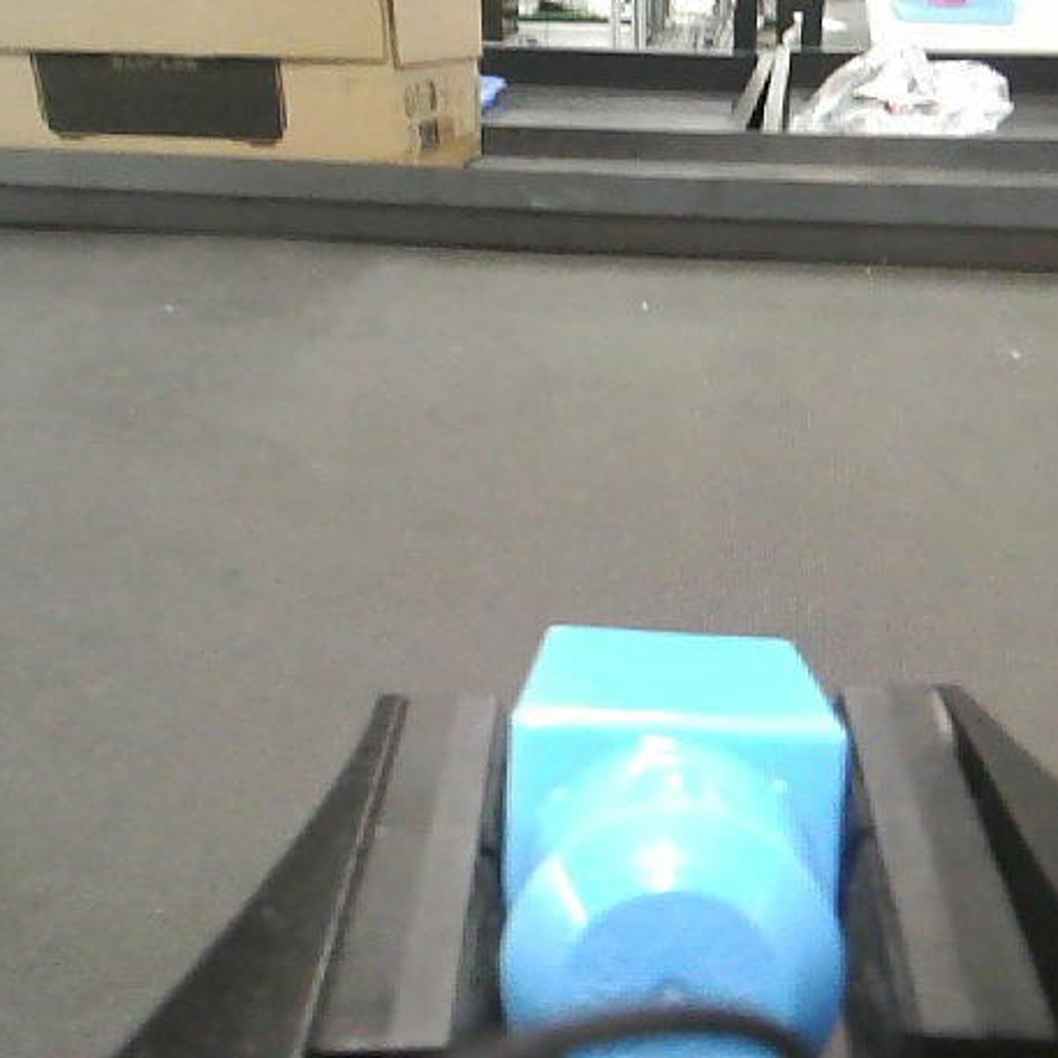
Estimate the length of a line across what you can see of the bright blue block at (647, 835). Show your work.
Actual span ≈ 3.0 cm
Endpoints: (504, 827), (843, 847)
Span in the image = sqrt((843 - 504)^2 + (847 - 827)^2) = 340 px
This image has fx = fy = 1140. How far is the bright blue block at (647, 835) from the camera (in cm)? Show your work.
Depth = focal length * actual span / span in the image = 1140 * 3.0 / 340 = 10.1 cm
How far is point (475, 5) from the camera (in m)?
1.22
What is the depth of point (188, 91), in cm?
107.9
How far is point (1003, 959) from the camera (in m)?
0.08
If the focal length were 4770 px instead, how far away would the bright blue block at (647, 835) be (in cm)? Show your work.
Depth = focal length * actual span / span in the image = 4770 * 3.0 / 340 = 42.1 cm
